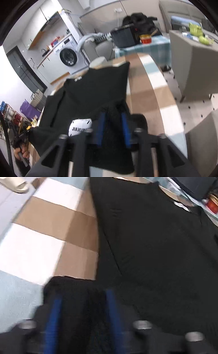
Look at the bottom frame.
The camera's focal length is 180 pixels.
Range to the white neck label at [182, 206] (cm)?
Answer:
approx. 44.0 cm
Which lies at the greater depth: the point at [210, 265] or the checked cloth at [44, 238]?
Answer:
the point at [210, 265]
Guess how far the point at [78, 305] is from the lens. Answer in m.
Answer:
approx. 0.153 m
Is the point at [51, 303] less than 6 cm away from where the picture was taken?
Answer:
nope
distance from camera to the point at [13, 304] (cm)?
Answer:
approx. 13.8 cm
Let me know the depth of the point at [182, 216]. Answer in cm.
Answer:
approx. 38.9 cm
